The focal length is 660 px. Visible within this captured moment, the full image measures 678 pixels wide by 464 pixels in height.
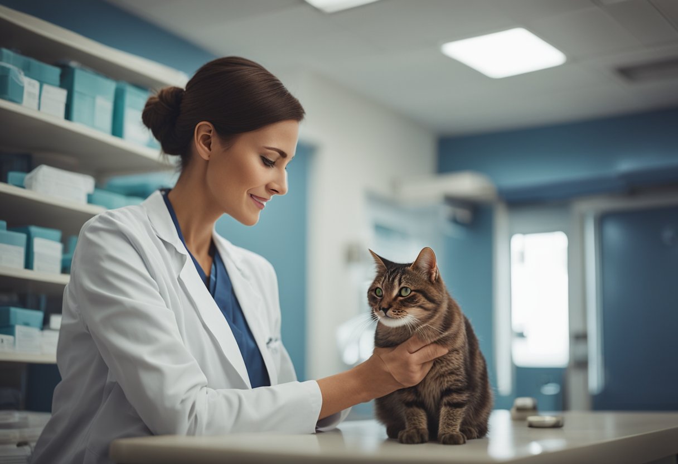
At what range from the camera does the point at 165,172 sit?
279cm

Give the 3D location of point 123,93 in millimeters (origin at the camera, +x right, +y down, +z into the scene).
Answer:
(-815, -524, 2494)

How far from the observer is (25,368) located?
225 cm

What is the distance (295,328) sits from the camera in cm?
393

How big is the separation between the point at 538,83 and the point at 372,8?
1.47 m

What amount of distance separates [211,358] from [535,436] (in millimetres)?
618

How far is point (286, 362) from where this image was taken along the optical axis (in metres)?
1.58

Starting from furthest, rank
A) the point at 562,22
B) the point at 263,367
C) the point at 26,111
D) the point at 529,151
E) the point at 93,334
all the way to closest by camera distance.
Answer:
1. the point at 529,151
2. the point at 562,22
3. the point at 26,111
4. the point at 263,367
5. the point at 93,334

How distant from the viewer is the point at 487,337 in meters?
4.95

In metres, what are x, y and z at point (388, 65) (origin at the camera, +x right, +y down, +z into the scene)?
(0.29, -0.99, 3.92)

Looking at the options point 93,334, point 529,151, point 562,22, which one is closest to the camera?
point 93,334

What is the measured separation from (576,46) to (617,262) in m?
1.79

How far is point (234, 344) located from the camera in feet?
4.40

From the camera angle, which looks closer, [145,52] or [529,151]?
[145,52]

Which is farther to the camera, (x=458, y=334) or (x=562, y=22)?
(x=562, y=22)

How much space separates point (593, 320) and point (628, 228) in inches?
27.5

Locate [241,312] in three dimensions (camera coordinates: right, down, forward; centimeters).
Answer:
(-22, 18, 150)

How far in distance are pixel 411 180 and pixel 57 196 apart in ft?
9.69

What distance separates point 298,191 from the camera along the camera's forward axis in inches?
159

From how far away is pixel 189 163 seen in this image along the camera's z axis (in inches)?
59.7

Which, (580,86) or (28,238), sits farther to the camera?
(580,86)

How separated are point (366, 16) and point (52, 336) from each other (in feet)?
6.72

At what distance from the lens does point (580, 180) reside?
4.68m
